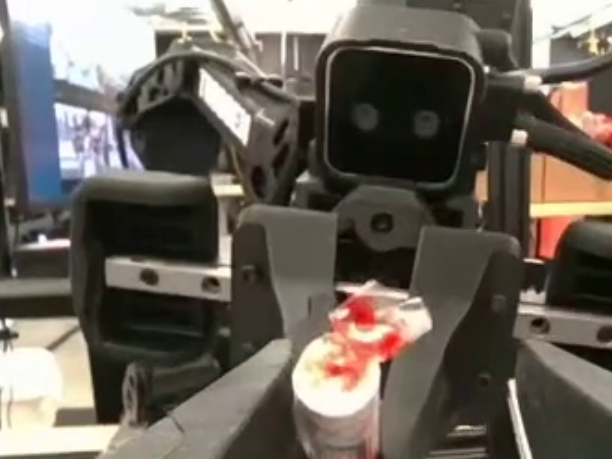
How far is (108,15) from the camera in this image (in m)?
1.31

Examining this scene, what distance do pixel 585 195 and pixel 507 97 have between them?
237.2 cm

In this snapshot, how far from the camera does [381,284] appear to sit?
0.18 metres

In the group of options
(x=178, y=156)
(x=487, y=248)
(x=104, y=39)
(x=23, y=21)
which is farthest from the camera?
(x=104, y=39)

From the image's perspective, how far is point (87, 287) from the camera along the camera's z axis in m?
0.19

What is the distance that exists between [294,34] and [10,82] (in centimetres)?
418.1

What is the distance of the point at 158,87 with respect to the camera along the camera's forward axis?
491mm

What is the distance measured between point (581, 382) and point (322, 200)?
0.419ft

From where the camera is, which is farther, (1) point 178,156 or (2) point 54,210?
(2) point 54,210

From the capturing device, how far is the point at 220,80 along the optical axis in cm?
41.1

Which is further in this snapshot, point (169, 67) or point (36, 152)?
point (36, 152)

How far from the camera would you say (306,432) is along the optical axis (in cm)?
9.0

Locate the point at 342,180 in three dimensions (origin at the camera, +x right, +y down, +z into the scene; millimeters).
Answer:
(13, -16, 199)

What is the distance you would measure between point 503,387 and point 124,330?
12.4cm

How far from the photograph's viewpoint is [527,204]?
0.59 m

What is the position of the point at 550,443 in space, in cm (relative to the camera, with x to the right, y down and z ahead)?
(3.9, 3.4, 9.1)

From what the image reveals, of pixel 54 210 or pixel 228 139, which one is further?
pixel 54 210

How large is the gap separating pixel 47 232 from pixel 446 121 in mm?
1089

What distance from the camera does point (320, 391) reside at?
84 mm

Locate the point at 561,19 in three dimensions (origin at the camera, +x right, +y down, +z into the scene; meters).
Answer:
(2.143, -1.756, 4.951)

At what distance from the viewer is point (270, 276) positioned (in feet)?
0.54

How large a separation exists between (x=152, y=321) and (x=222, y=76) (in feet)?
0.82

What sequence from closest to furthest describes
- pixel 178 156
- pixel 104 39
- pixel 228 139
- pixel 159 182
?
pixel 159 182 < pixel 228 139 < pixel 178 156 < pixel 104 39
